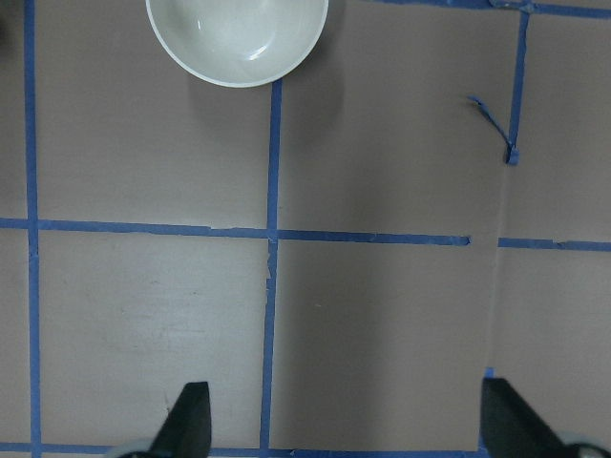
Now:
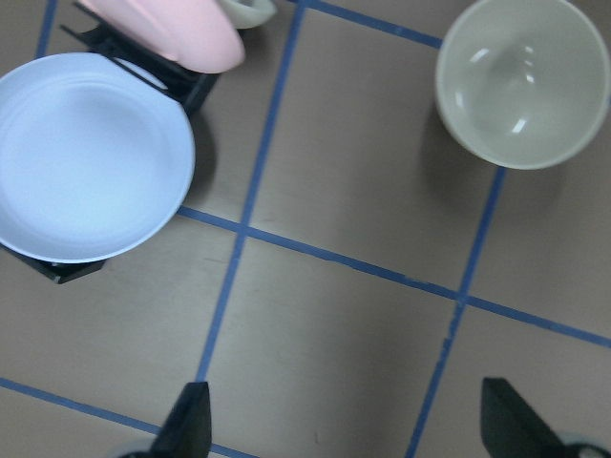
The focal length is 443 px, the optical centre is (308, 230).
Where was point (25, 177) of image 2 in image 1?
out of view
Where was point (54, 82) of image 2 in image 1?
out of view
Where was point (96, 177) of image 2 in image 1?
out of view
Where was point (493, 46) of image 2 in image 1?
out of view
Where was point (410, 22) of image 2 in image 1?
out of view
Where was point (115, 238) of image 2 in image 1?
out of view
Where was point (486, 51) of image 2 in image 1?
out of view
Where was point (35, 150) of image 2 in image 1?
out of view
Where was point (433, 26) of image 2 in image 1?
out of view
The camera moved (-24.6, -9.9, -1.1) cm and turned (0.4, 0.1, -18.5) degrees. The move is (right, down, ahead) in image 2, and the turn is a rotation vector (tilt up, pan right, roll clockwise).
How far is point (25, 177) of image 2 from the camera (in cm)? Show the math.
In image 1: out of view, so can't triangulate
Estimated depth ≈ 42.0 cm
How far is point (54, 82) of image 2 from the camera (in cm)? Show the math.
In image 1: out of view, so can't triangulate
Estimated depth ≈ 41.1 cm
